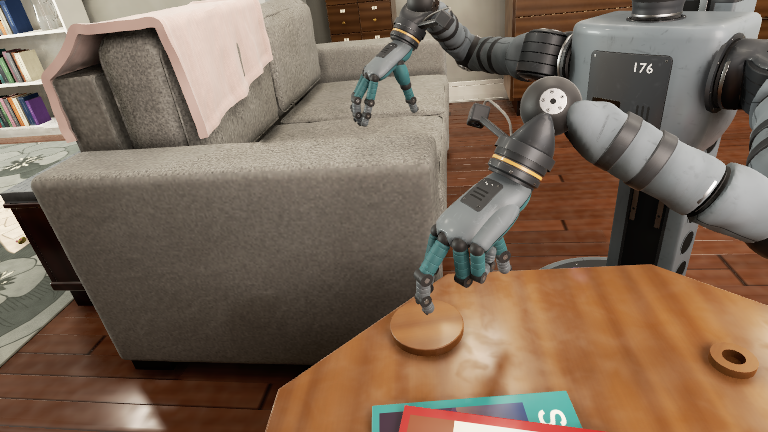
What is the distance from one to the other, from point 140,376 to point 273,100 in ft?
3.185

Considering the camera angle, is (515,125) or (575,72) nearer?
(575,72)

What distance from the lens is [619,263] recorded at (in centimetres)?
104.2

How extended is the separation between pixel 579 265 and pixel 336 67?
1549 millimetres

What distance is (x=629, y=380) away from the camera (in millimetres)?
507

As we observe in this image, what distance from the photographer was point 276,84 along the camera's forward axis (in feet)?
5.616

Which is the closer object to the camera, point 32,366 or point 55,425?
point 55,425

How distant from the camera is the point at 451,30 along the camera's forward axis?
0.968 metres

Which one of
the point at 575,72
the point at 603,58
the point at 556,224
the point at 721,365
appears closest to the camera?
the point at 721,365

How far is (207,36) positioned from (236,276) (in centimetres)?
61.9

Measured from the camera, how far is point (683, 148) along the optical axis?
0.443 meters

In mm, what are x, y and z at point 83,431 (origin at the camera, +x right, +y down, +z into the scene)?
(-759, 544, 1165)

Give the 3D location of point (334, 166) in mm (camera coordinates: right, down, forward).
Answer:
(-98, -98, 917)

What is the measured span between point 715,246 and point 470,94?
81.02 inches

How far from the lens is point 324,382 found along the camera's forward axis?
548mm

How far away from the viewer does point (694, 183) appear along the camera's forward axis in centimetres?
43.6

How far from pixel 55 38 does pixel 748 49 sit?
4.378 meters

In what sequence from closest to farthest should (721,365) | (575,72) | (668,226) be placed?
(721,365), (575,72), (668,226)

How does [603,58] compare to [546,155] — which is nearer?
[546,155]

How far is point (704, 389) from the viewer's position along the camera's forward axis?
48.7 cm

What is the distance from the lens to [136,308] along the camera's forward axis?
3.865 ft

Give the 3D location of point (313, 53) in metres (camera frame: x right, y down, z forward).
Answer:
(-0.320, -0.737, 2.092)

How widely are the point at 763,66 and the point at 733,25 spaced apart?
0.081 metres
